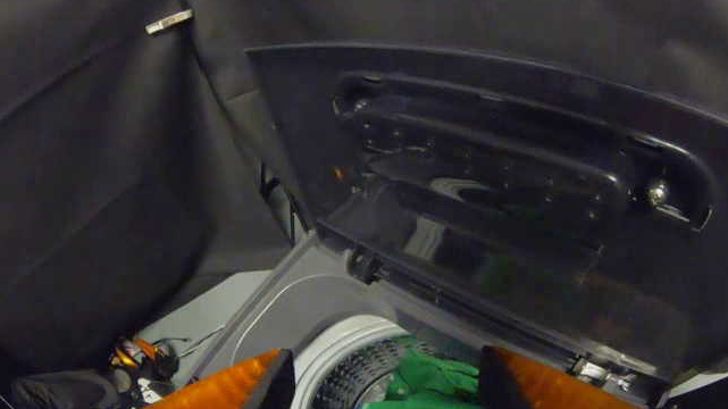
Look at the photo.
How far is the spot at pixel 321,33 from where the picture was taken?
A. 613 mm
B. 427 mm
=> A.
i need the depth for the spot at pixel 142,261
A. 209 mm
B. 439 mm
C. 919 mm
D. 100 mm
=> C.
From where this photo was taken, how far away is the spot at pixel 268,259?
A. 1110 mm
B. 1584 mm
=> A.
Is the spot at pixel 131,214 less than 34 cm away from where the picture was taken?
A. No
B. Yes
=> A.
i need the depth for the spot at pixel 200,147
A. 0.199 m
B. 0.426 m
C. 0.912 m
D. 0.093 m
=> C.
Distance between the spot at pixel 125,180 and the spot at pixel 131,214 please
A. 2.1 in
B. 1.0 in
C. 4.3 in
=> C.
